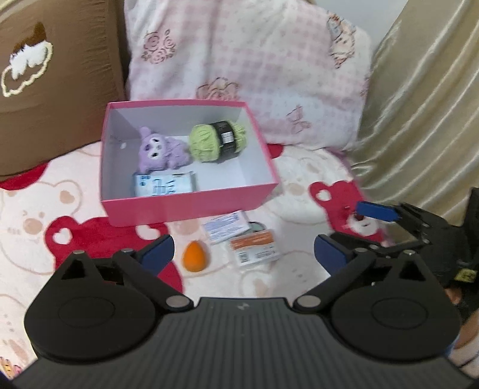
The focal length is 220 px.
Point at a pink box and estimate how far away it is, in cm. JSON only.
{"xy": [191, 206], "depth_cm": 35.8}
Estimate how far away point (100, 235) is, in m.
0.328
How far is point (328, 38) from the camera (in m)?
0.427
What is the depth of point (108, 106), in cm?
33.9
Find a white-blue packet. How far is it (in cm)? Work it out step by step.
Position in the image: (226, 229)
Edge pixels: (206, 234), (247, 219)
Apparent span = √((247 - 206)² + (234 - 219)²) = 44 px
True span ≈ 8.3 cm
Depth = focal length · true span / apparent span = 220 · 8.3 / 44 = 41.5 cm
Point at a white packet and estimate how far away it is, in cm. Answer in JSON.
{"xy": [164, 185], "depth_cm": 39.3}
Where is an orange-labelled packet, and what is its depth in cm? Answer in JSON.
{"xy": [254, 247], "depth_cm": 38.6}
